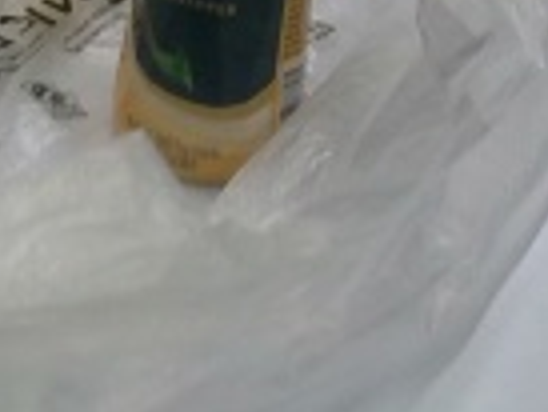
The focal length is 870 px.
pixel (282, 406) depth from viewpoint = 0.23 meters
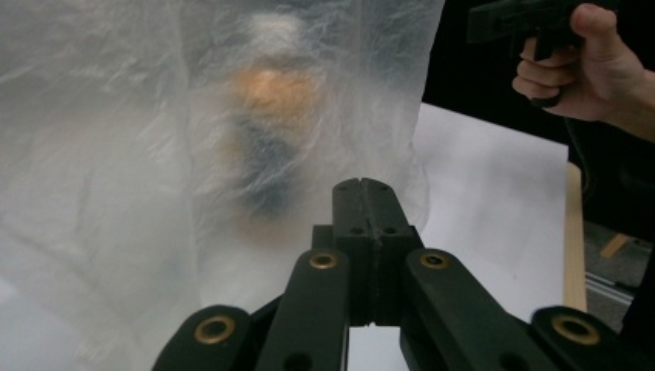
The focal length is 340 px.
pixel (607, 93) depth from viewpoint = 0.30 meters
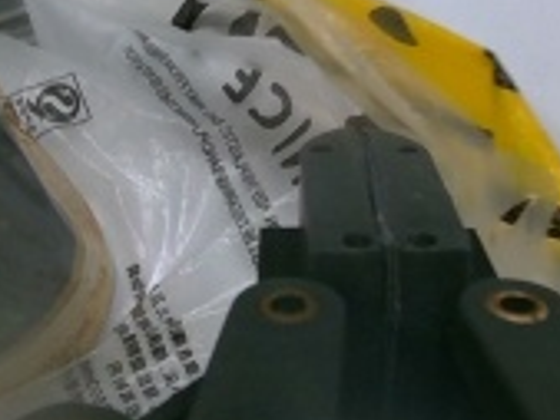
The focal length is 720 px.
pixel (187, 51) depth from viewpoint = 0.22 meters
